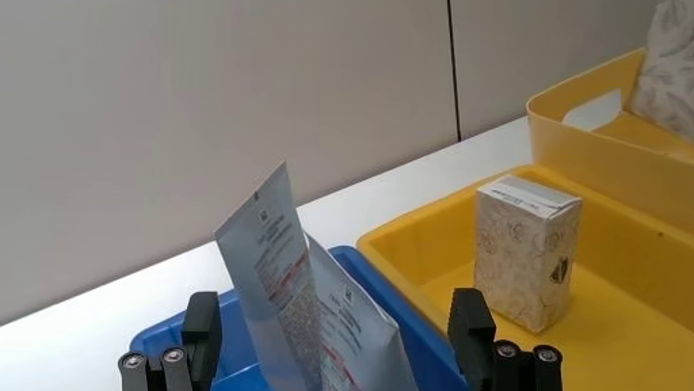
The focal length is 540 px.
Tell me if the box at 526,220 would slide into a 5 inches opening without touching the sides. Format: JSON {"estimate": true}
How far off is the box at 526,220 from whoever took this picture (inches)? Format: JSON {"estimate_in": 13.2}
